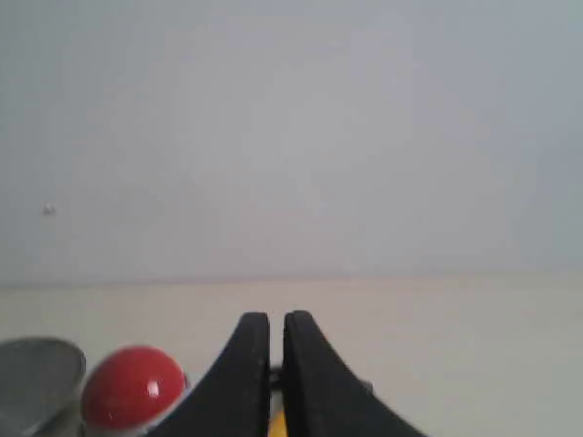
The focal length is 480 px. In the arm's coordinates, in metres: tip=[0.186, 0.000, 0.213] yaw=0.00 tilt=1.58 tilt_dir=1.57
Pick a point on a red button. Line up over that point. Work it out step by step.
Red button: at (132, 388)
Spot straight below the gripper: below the image
Offset right in the image ≈ -0.135 m
Offset up in the image ≈ 0.231 m
Image right, in the arm's axes = (cos(yaw), sin(yaw)) = (cos(0.00), sin(0.00)) = (1.000, 0.000)
Image up, in the arm's axes = (-sin(yaw), cos(yaw)) = (0.000, 1.000)
Move = offset right × image right + offset up × image up = -0.135 × (1.000, 0.000) + 0.231 × (0.000, 1.000) = (-0.135, 0.231) m
New position = tip + move = (0.186, 0.000) + (-0.135, 0.231) = (0.051, 0.231) m
Length of the move = √((-0.135)² + 0.231²) = 0.268 m
Lined up already (within 0.02 m)? 0.268 ≥ 0.02, so no
